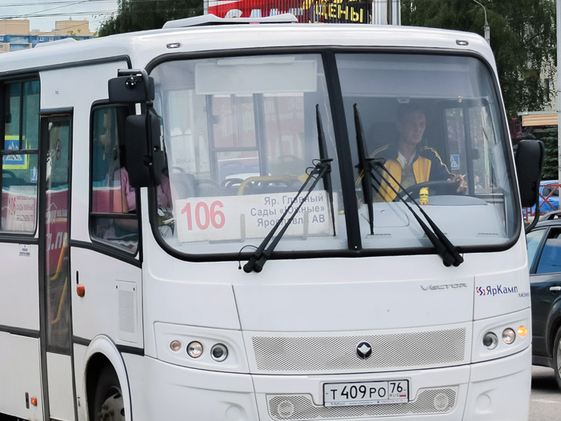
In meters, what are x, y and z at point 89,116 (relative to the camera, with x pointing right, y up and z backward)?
(-1.12, 0.55, -9.71)

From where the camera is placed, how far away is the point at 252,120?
355 inches

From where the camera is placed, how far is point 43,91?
10388mm

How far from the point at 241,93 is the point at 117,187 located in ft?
2.91

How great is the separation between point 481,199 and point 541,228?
743cm

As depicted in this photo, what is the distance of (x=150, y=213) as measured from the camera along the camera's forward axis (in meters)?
8.85

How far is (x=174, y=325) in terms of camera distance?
868 centimetres

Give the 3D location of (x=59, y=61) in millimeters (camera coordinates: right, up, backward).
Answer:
(-1350, 913, -10143)

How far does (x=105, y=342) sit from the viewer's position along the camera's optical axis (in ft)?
30.5

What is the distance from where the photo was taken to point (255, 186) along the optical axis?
8893 millimetres

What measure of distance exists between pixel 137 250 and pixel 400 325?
57.5 inches

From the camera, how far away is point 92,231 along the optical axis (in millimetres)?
9580

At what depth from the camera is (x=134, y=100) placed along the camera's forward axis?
8.80 m

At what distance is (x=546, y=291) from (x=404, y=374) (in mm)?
7447

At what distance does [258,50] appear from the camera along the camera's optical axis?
30.1 ft

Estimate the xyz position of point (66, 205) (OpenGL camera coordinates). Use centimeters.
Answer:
(-128, 3, -995)

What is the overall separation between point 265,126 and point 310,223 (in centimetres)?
58

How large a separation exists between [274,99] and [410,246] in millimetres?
1085
